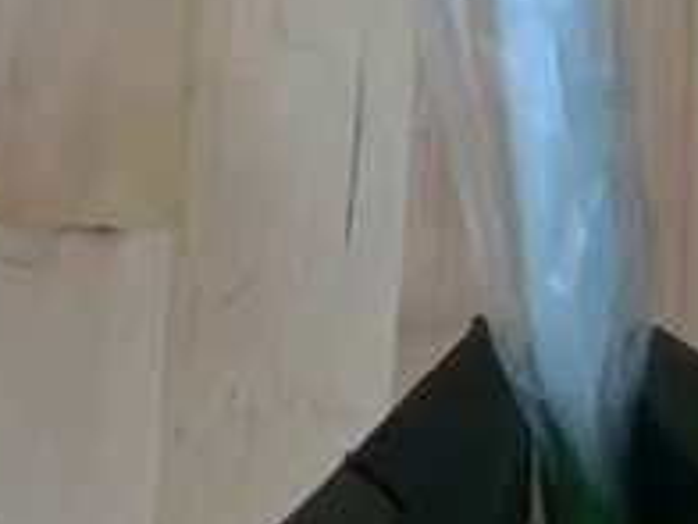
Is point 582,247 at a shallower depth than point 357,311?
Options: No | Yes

Yes

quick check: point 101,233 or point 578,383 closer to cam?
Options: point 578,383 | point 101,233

point 578,383

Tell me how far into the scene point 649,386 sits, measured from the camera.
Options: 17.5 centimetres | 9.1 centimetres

9.1 centimetres

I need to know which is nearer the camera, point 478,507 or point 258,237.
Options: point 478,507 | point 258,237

point 478,507

